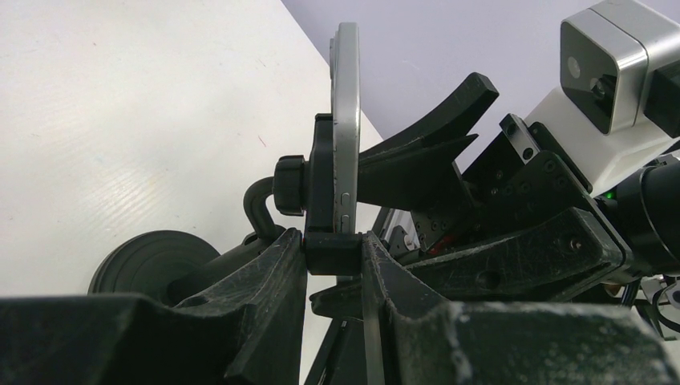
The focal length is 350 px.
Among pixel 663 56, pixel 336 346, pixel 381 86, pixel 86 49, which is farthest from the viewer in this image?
pixel 381 86

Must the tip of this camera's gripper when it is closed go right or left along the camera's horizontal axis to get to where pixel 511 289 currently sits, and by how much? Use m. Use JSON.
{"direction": "right", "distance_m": 0.069}

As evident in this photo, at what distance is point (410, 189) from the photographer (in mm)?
205

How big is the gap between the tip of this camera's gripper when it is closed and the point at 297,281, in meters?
0.040

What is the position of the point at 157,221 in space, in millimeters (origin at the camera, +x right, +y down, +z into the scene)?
(-166, 22, 307)

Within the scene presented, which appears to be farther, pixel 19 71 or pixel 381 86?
pixel 381 86

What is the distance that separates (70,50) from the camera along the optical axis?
311 mm

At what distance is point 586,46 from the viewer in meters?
0.133

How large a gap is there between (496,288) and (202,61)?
427 millimetres

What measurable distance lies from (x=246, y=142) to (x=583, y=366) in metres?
0.431

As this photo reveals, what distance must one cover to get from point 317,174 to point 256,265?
0.055 m

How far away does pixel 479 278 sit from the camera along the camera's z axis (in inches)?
5.52

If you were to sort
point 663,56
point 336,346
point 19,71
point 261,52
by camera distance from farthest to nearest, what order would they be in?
point 261,52
point 336,346
point 19,71
point 663,56

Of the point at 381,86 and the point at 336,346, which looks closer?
the point at 336,346

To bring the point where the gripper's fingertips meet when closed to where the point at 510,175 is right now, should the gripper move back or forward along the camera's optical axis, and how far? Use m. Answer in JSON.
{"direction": "forward", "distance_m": 0.032}

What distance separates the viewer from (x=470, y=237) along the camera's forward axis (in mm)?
188

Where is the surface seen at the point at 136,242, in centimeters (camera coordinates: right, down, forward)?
(-16.9, 3.7, 28.1)

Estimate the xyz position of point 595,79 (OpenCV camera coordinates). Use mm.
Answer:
(98, -46, 134)

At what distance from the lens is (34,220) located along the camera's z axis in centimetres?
24.2

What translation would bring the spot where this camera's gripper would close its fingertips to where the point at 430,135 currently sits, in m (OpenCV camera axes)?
(0.052, -0.050, 0.044)

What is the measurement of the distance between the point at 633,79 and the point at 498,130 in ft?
1.951

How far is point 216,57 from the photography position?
449mm

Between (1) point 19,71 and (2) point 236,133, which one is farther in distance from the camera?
(2) point 236,133

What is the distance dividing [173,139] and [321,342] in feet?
0.882

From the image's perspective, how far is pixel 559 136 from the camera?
161 millimetres

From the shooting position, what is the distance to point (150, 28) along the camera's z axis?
1.271 feet

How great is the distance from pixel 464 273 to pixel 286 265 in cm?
8.0
